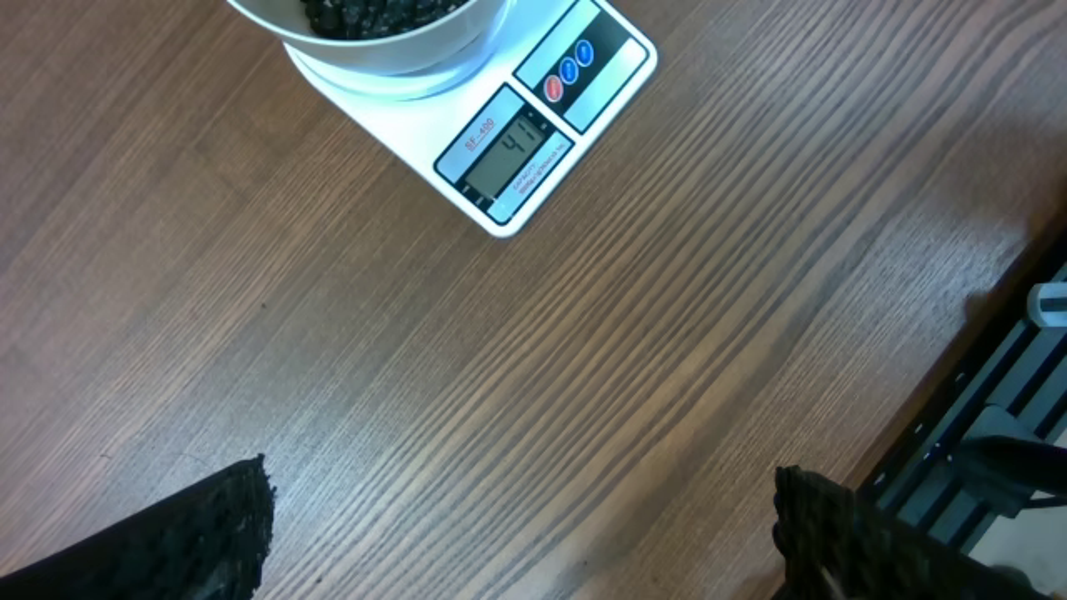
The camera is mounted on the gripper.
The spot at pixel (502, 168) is 0.8 inches above the table.
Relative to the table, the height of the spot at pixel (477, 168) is 0.8 inches.
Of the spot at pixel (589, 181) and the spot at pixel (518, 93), the spot at pixel (518, 93) is higher.
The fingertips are 9.3 inches off the table.
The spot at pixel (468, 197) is 0.8 inches above the table.
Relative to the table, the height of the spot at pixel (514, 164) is 0.8 inches.
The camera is 13.1 inches above the table.
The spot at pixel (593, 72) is 0.8 inches above the table.
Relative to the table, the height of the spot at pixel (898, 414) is 0.0 inches.
